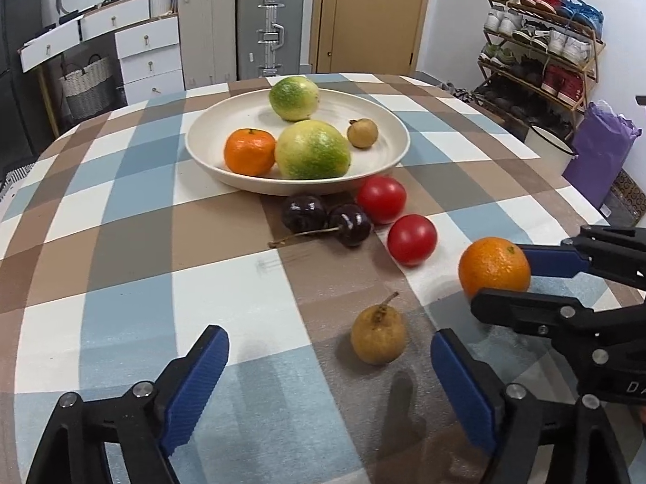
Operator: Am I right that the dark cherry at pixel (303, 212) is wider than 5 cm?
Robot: No.
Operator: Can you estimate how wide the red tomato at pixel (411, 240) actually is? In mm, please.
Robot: 32 mm.
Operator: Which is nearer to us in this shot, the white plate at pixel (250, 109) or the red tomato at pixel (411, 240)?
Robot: The red tomato.
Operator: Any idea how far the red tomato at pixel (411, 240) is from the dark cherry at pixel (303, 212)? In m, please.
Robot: 0.069 m.
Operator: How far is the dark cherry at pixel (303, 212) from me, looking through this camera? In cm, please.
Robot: 18.2 cm.
